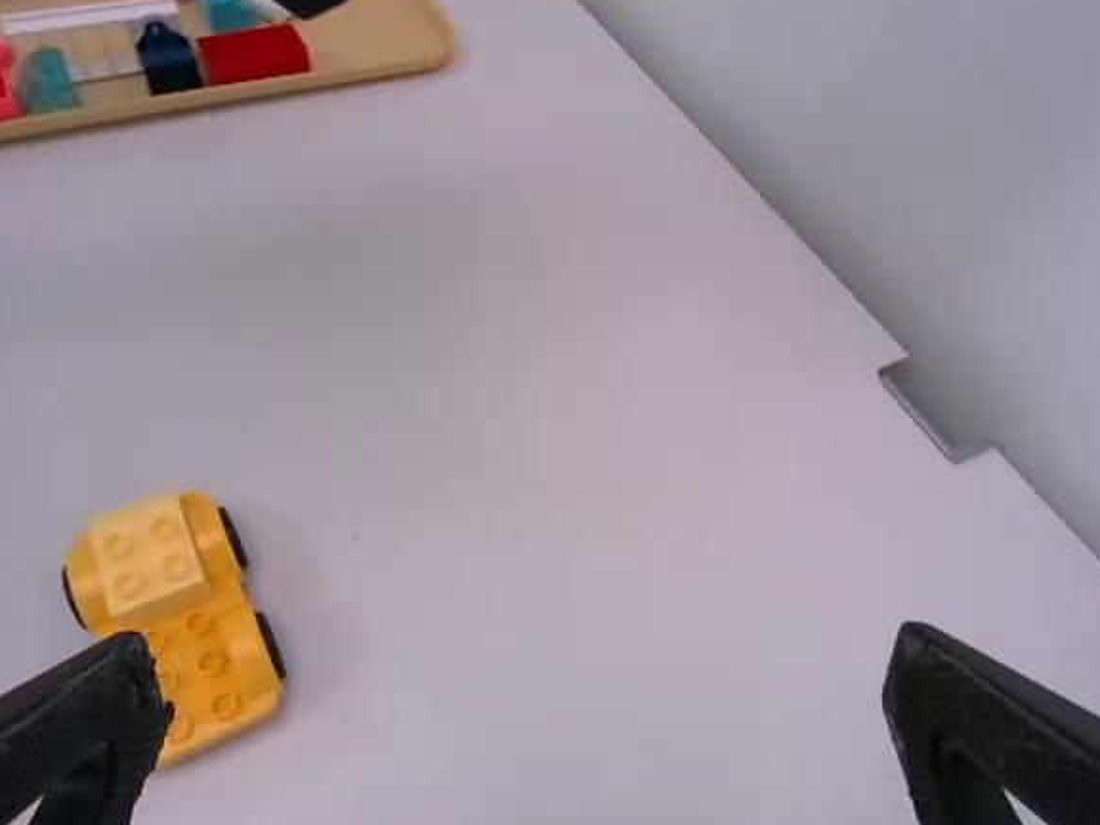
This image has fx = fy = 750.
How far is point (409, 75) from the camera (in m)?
0.516
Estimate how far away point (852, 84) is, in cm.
43.3
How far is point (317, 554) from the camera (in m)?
0.312
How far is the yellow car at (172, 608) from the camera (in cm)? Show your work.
Actual span ≈ 9.1 cm
Endpoints: (123, 507), (234, 735)
Span in the image = sqrt((234 - 123)^2 + (735 - 507)^2) = 254 px
Depth = focal length * actual span / span in the image = 750 * 9.1 / 254 = 26.9 cm
